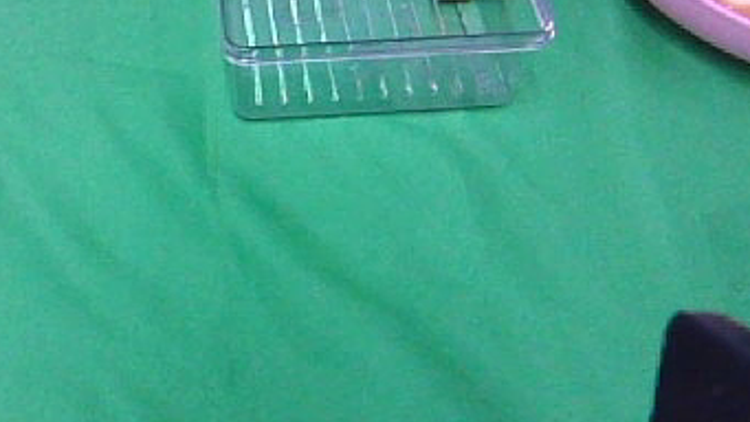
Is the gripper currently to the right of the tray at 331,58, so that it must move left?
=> No
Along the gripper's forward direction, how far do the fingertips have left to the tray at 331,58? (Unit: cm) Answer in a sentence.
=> Along the gripper's pointing direction, the tray at 331,58 lies ahead of the fingertips by 31.4 centimeters.
